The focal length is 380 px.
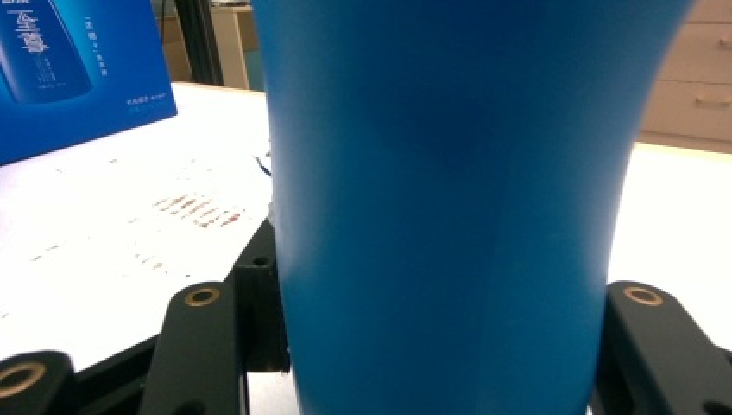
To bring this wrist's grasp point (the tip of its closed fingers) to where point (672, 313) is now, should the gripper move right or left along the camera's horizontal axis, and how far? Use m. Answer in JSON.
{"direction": "right", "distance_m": 0.046}

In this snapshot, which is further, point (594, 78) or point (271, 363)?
point (271, 363)

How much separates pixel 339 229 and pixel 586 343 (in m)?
0.045

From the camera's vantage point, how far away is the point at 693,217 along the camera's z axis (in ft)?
0.797

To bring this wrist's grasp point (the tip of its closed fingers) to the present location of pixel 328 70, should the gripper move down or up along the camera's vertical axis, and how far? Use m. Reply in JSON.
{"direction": "up", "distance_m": 0.022}

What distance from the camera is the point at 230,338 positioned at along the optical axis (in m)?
0.063

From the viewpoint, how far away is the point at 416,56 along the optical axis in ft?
0.131

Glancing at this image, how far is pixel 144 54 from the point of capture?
42.3 cm

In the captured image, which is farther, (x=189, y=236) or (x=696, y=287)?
(x=189, y=236)

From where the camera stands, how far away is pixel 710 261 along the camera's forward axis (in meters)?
0.202

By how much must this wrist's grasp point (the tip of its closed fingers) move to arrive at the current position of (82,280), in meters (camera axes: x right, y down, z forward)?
(-0.160, 0.033, 0.086)

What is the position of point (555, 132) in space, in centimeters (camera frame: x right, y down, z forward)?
(2.2, -0.9, 4.3)

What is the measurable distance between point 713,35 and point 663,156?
2001 millimetres

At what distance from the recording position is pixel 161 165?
33.3cm

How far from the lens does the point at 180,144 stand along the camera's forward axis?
0.380m

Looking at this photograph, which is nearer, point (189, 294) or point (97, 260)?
point (189, 294)

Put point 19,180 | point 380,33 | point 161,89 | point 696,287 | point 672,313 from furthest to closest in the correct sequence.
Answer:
1. point 161,89
2. point 19,180
3. point 696,287
4. point 672,313
5. point 380,33

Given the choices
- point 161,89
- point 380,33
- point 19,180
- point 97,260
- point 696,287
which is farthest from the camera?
point 161,89

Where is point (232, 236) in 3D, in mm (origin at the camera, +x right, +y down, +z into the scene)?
(-82, 18, 231)

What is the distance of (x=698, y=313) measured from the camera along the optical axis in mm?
169

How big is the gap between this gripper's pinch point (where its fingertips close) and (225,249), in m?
0.142

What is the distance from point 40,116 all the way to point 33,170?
0.060m

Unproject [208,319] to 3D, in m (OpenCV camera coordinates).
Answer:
(-0.029, 0.020, 0.068)

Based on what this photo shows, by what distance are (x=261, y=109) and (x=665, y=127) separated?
2202 mm

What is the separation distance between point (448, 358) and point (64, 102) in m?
0.459

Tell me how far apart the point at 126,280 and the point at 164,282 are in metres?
0.022

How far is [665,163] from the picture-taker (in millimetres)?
319
